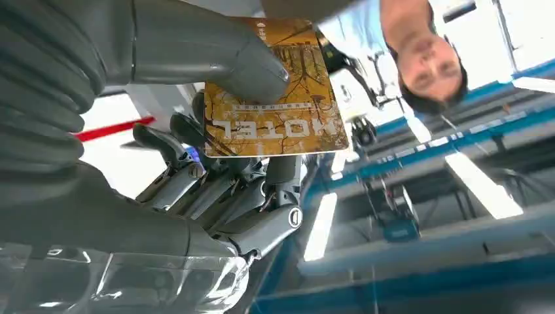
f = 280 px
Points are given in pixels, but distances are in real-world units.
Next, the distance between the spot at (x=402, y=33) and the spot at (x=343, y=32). Somewhere around 17.3 centimeters.
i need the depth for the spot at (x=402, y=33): Close to 78.5 centimeters.
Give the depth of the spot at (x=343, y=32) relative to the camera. It's about 86.9 centimeters away.
